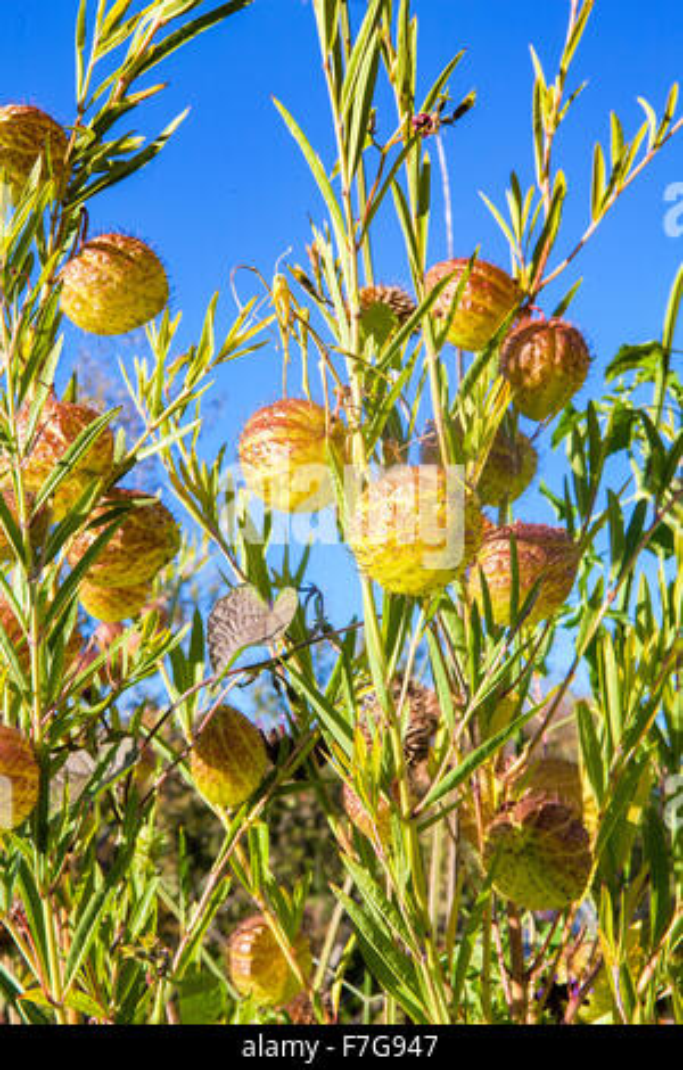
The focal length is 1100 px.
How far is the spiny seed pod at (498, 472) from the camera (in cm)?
61.8
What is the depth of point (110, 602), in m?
0.619
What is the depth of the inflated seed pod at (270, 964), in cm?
72.9
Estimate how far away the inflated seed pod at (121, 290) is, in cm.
57.8
